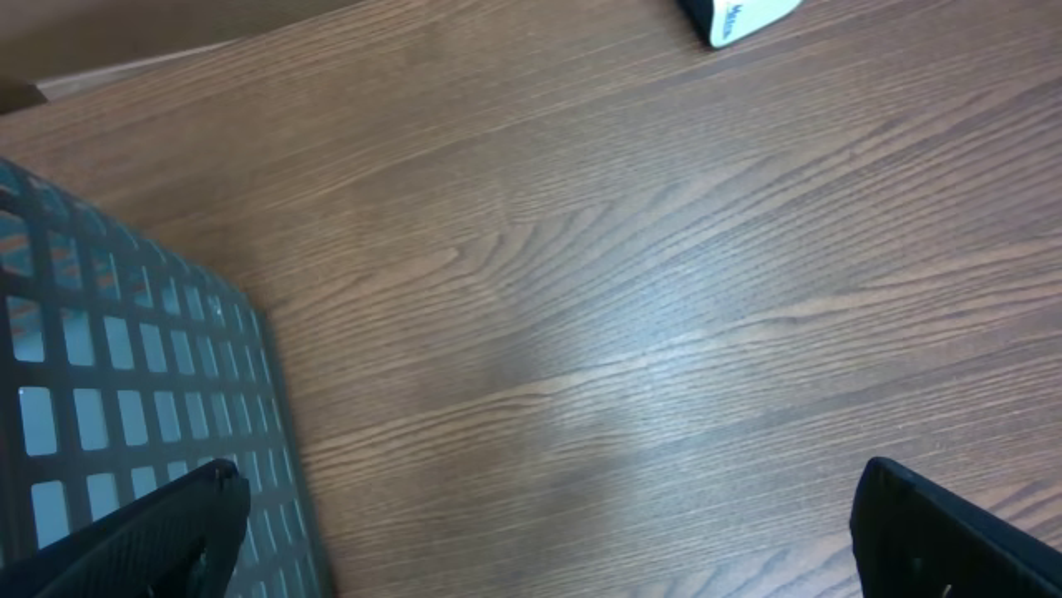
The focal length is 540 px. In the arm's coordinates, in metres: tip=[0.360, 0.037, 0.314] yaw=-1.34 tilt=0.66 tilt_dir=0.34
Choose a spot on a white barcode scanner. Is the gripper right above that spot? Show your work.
White barcode scanner: at (732, 27)
Where the gripper would land: (567, 428)
Error right in the image ≈ 0.133 m
Error up in the image ≈ 0.312 m
Image right, in the arm's axes = (cos(yaw), sin(yaw)) = (cos(-1.34), sin(-1.34)) = (0.229, -0.973)
Image up, in the arm's axes = (-sin(yaw), cos(yaw)) = (0.973, 0.229)
Move = error right · image right + error up · image up = 0.133 · (0.229, -0.973) + 0.312 · (0.973, 0.229) = (0.334, -0.058) m
Target = tip + move = (0.360, 0.037) + (0.334, -0.058) = (0.694, -0.021) m
Distance to move = √(0.334² + (-0.058)²) = 0.339 m
Lined up (within 0.02 m)? 0.339 ≥ 0.02, so no
